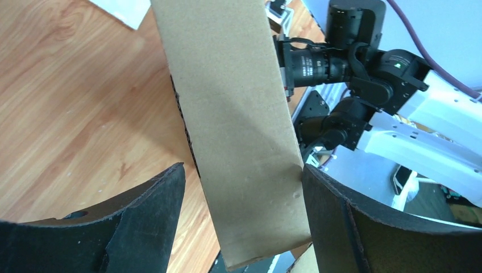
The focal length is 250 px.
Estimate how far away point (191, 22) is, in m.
0.13
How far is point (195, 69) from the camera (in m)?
0.14
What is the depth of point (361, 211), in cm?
7.7
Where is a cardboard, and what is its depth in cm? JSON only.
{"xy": [215, 30], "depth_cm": 13.5}
